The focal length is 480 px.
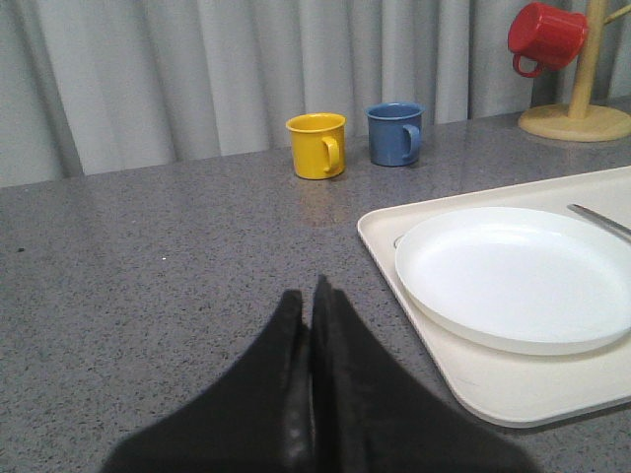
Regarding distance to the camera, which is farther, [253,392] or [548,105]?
[548,105]

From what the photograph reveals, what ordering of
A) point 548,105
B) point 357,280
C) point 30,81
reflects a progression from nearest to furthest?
1. point 357,280
2. point 30,81
3. point 548,105

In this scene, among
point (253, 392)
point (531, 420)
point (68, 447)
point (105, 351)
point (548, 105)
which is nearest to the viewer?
point (253, 392)

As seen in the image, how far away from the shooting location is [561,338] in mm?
330

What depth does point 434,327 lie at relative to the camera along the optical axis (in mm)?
353

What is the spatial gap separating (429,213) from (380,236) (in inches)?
2.67

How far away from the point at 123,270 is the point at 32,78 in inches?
14.32

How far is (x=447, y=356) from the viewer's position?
12.85 inches

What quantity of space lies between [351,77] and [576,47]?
30.5cm

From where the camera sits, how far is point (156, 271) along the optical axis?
460mm

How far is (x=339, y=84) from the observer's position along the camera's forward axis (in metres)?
0.74

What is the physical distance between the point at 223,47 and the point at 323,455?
2.206ft

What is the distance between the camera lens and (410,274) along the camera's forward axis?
0.41m

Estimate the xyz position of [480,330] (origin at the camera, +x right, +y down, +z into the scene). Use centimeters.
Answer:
(10.9, 7.7, 32.4)

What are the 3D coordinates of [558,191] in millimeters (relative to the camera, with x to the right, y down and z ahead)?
(264, -25, 530)

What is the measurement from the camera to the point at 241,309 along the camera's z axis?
1.291 ft

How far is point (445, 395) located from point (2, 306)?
38.1 cm

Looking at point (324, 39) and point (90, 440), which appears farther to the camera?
point (324, 39)

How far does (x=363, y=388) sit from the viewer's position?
0.244 ft

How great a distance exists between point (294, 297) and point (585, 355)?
0.28m

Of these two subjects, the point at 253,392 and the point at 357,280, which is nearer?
the point at 253,392

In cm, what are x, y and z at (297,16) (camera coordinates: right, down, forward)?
(-2.7, -28.5, 69.8)

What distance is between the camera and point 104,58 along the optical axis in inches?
25.78
